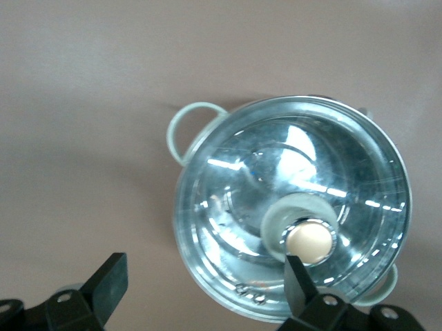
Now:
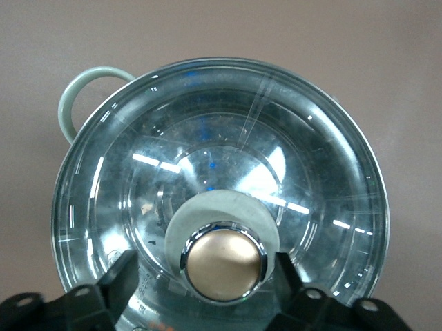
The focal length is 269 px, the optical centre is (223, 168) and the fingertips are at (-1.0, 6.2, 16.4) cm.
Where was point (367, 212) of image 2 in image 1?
[393, 192]
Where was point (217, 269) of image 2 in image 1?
[306, 246]
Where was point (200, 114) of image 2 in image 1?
[256, 126]
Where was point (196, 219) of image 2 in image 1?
[285, 215]
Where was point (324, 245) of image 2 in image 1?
[358, 220]
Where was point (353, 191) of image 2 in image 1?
[381, 176]
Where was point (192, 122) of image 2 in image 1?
[250, 133]
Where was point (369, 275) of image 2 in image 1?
[392, 243]
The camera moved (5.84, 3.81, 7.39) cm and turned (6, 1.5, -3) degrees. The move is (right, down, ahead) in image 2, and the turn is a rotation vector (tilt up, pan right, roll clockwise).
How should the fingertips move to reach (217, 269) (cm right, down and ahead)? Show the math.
Match in image 1: (306, 246)
Lens distortion: small
Corrected for the turn = (306, 246) rotated by (-6, -1.5, 3) degrees = (296, 281)
Shift in x = 296 − 217 = 79 px
Pixels from centre = 296 − 223 = 73 px
Depth = (focal length × move right − pixels from centre × move ahead) / shift = (269 × 5.84 − 73 × 7.39) / 79 = (1570.96 − 539.47) / 79 = 1031.49 / 79 = 13.1 cm
Right of the camera = (x − centre x) × depth / focal length = (217 − 223) × 13.1 / 269 = -0.3 cm
Down from the camera = (y − centre y) × depth / focal length = (269 − 168) × 13.1 / 269 = 4.9 cm
Offset = (right, down, depth) − fingertips = (-0.3, 4.9, 13.1) − (-1.0, 6.2, 16.4) = (0.7, -1.3, -3.3) cm
Would closing now pinch that exact spot? maybe
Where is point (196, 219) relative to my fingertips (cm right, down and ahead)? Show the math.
Match in image 1: (285, 215)
Lens distortion: small
Corrected for the turn = (285, 215) rotated by (-6, -1.5, 3) degrees = (276, 247)
Shift in x = 276 − 196 = 80 px
Pixels from centre = 276 − 223 = 53 px
Depth = (focal length × move right − pixels from centre × move ahead) / shift = (269 × 5.84 − 53 × 7.39) / 80 = (1570.96 − 391.67) / 80 = 1179.29 / 80 = 14.7 cm
Right of the camera = (x − centre x) × depth / focal length = (196 − 223) × 14.7 / 269 = -1.5 cm
Down from the camera = (y − centre y) × depth / focal length = (219 − 168) × 14.7 / 269 = 2.8 cm
Offset = (right, down, depth) − fingertips = (-1.5, 2.8, 14.7) − (-1.0, 6.2, 16.4) = (-0.5, -3.4, -1.7) cm
Would closing now pinch that exact spot? no
